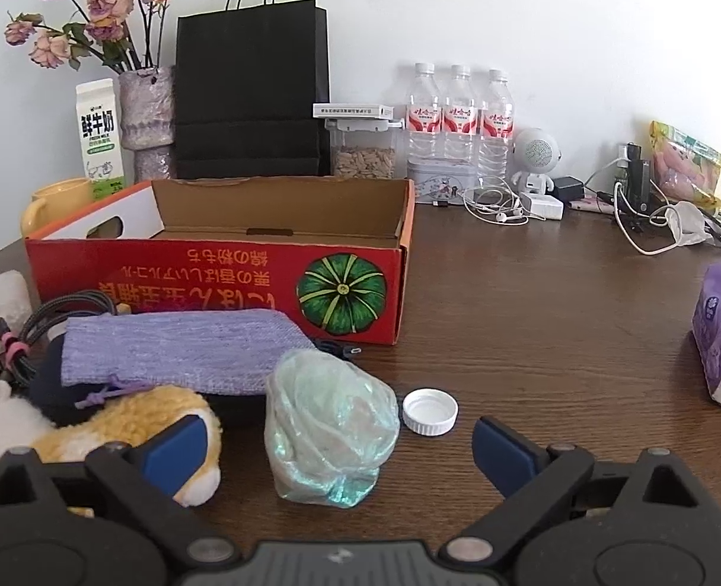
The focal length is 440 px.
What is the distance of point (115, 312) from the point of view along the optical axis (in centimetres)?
26.7

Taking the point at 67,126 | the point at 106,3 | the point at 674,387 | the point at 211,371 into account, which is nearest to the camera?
the point at 211,371

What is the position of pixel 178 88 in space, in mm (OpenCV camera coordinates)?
(-302, -351, 645)

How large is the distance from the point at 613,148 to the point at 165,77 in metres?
0.819

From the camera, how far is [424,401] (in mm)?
235

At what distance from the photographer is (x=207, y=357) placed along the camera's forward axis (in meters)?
0.216

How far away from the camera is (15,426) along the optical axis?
0.458ft

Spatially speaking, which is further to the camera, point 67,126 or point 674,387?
point 67,126

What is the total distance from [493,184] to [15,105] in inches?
43.53

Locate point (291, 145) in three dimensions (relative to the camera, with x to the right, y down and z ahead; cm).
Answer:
(-10.7, -23.4, 66.7)

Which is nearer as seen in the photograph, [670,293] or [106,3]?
[670,293]

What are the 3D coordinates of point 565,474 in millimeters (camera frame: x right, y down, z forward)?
(41, 35, 75)

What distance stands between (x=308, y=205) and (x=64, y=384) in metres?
0.376

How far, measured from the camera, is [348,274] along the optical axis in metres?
0.278

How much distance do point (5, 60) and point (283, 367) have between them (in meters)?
1.179

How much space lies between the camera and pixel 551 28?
63.3cm

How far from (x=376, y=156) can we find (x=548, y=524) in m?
0.644

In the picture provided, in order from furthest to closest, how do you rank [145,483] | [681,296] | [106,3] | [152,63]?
[152,63], [106,3], [681,296], [145,483]

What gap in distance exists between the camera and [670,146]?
65.4cm

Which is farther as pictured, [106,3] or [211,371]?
[106,3]

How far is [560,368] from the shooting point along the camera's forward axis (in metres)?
0.279

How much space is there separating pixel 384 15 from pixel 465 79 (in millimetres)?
181

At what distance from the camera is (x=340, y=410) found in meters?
0.165
